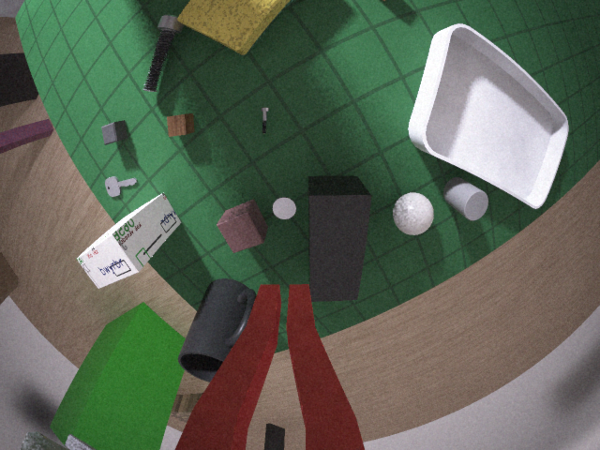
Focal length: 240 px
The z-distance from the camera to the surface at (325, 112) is 20.4 cm.
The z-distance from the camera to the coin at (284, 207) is 24.6 cm.
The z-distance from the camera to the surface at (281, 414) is 201.1 cm.
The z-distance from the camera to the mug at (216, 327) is 22.3 cm.
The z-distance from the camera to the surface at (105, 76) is 17.3 cm.
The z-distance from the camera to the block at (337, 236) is 20.0 cm.
